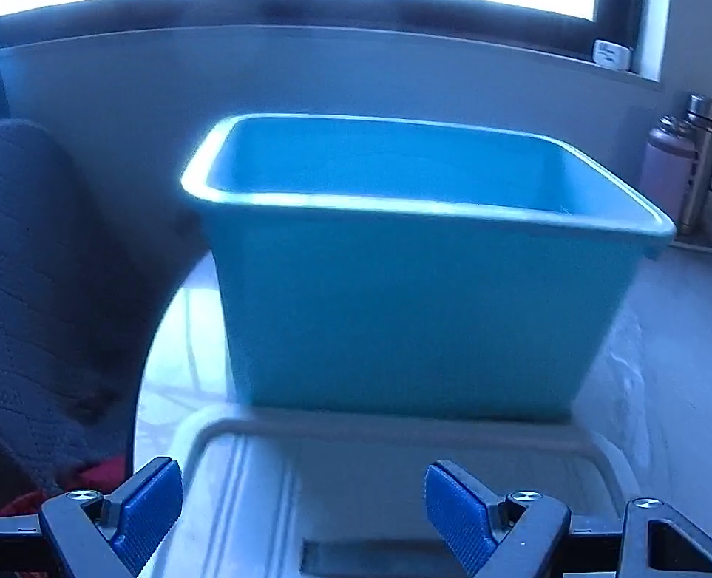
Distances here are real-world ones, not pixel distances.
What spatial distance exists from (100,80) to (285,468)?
0.80 meters

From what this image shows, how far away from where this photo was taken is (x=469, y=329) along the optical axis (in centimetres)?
36.2

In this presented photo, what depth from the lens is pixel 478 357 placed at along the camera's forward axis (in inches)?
14.87

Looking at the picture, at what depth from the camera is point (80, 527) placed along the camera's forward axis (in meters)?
0.08

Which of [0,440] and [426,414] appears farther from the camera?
[0,440]

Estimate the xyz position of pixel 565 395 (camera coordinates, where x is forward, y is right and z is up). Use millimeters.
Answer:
(412, 163, -79)

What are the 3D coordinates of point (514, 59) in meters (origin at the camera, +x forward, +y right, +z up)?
(0.832, 0.257, 0.372)

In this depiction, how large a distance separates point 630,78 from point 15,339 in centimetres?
103.9

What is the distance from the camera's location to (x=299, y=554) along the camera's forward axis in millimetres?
297

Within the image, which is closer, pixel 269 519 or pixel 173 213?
pixel 269 519

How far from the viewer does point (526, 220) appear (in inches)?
12.25

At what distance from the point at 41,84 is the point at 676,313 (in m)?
1.06

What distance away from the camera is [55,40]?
82.5 centimetres

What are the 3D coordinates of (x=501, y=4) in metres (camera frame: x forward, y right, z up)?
(0.924, 0.272, 0.527)

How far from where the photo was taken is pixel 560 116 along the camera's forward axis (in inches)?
34.24

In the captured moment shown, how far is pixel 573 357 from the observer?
38.8 centimetres

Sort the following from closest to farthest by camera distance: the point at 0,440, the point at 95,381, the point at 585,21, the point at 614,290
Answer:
the point at 614,290 < the point at 0,440 < the point at 95,381 < the point at 585,21

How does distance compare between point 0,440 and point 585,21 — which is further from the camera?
point 585,21

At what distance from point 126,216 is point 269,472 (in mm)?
766

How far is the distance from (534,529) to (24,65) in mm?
1075

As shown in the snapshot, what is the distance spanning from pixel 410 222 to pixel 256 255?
3.52 inches

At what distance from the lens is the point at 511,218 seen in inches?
12.23

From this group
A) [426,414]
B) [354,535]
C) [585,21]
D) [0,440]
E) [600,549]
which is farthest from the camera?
[585,21]
